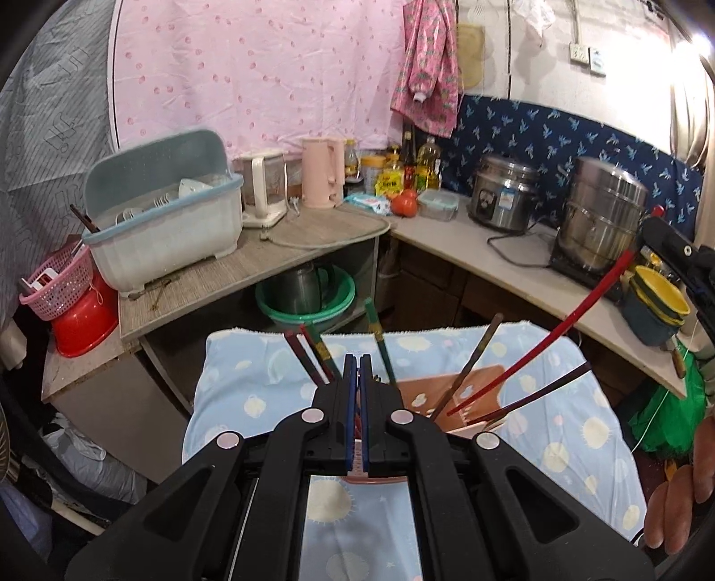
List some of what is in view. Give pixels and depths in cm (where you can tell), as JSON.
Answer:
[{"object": "holder", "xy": [429, 398], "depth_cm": 28.4}, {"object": "gold band", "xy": [375, 328]}]

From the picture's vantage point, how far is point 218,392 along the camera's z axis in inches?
14.67

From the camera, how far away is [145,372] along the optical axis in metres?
0.50

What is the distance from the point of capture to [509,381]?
1.315 ft

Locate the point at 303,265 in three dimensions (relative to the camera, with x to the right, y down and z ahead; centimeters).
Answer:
(-16.8, -7.7, 83.5)

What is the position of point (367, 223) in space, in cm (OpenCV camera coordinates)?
(2.7, -19.9, 80.6)

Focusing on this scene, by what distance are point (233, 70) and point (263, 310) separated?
2.527 ft

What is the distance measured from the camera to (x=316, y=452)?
6.8cm

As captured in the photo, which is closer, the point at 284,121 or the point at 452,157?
the point at 284,121

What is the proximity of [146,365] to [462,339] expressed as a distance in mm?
710

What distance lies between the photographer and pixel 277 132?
0.80 m

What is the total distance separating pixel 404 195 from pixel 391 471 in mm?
961

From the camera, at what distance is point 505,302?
717 millimetres

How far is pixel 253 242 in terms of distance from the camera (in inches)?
27.30

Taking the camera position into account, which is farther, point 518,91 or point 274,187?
point 518,91

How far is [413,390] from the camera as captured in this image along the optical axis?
273 mm

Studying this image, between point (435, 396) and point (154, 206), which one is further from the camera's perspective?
point (154, 206)
